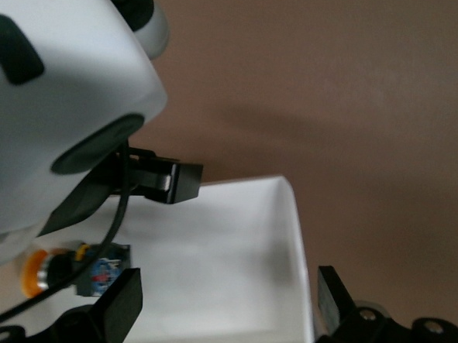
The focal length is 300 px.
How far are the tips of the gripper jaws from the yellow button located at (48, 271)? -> approx. 6.9 inches
